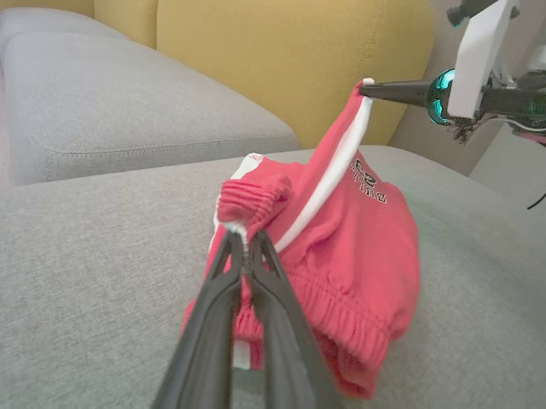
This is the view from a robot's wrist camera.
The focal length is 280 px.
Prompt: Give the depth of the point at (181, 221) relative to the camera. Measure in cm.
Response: It's roughly 22.8 cm from the lens.

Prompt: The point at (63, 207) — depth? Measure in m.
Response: Roughly 0.215 m from the viewpoint.

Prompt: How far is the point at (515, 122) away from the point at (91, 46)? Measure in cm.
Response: 107.2 cm or so.

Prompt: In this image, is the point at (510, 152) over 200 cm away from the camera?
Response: No.

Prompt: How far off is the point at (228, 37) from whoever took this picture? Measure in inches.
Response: Approximately 35.0 in.

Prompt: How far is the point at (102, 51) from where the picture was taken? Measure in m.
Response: Around 0.811 m.

